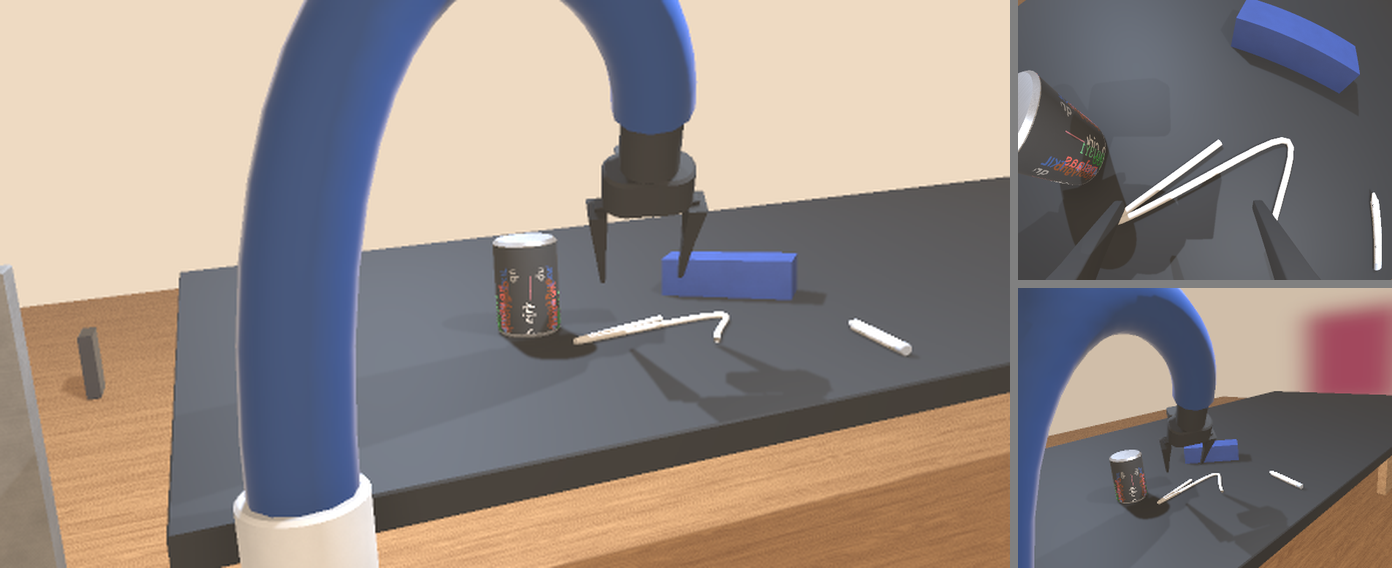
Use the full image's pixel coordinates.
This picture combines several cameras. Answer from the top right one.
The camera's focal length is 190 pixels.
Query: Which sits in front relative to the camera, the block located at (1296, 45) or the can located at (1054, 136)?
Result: can
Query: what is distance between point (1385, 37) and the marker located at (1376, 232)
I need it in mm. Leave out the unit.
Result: 490
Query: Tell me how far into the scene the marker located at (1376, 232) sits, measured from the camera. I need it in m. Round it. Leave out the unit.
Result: 0.15
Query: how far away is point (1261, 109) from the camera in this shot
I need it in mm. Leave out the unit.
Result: 202
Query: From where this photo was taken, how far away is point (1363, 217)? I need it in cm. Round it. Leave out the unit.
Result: 16
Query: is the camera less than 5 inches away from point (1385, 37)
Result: No.
